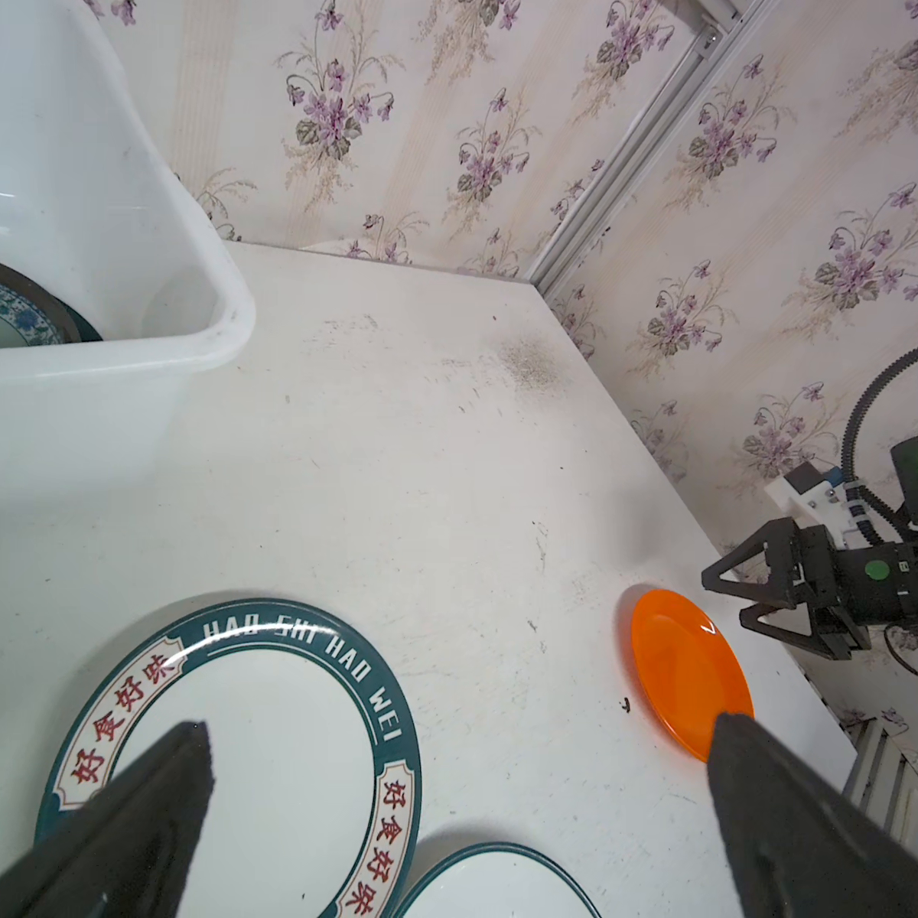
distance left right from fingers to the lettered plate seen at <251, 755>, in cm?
Left by 11.4 centimetres
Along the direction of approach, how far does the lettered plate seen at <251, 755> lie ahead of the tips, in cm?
About 11.4 centimetres
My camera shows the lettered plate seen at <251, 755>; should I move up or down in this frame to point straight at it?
Down
